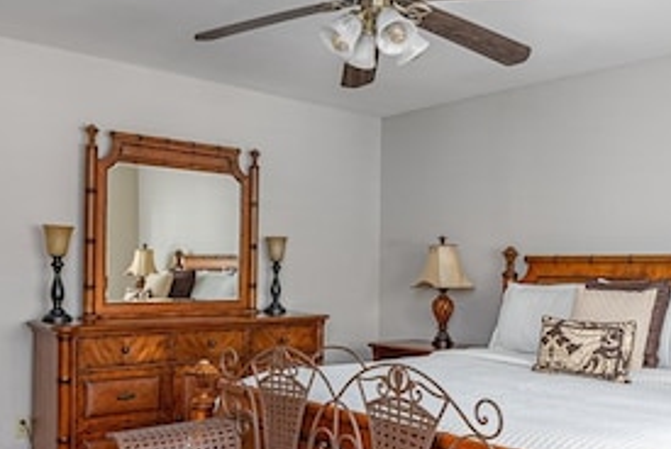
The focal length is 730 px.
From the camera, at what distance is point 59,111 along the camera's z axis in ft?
14.0

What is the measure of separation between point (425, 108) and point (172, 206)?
6.46 ft

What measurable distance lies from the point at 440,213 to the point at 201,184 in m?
1.66

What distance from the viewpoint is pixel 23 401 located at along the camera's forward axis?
4098mm

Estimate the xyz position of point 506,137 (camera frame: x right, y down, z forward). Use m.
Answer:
(1.14, -0.57, 4.75)

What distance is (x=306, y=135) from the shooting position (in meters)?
5.30

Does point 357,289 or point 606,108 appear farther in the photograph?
point 357,289

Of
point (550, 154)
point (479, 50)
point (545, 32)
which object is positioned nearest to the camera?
point (479, 50)

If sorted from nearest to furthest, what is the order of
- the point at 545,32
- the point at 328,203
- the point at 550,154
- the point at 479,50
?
1. the point at 479,50
2. the point at 545,32
3. the point at 550,154
4. the point at 328,203

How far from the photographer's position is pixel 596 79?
4.23m

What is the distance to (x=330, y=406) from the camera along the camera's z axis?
242 cm

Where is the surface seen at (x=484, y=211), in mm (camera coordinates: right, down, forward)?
(1022, -86, 4851)

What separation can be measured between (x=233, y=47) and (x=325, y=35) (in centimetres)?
183

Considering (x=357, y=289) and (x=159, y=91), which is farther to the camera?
(x=357, y=289)

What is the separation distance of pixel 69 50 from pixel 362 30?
2.45 meters

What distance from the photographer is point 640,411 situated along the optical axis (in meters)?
2.21

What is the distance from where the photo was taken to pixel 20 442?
4074 millimetres

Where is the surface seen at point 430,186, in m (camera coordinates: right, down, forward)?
(0.71, -0.27, 5.27)

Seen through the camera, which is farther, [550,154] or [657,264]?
[550,154]

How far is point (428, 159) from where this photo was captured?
5.30 m

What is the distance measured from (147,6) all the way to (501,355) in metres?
2.40

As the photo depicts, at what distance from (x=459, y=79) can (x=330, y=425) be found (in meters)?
2.76

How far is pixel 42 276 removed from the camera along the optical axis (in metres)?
4.19
